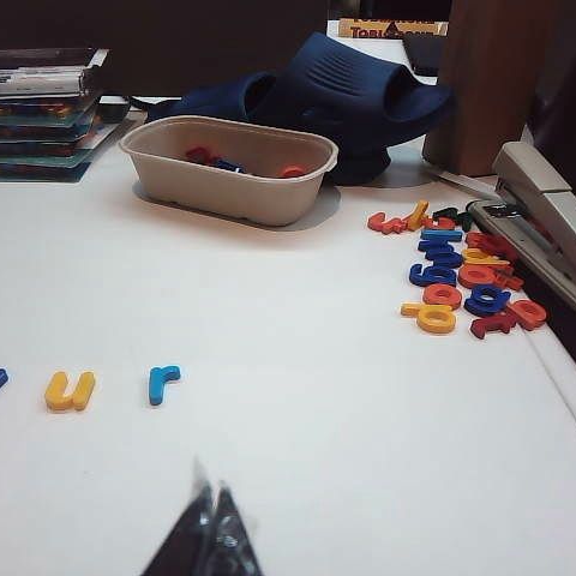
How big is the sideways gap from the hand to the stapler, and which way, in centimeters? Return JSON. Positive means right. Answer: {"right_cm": 20.7}
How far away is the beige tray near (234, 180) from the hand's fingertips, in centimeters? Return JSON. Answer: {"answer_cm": 35.3}
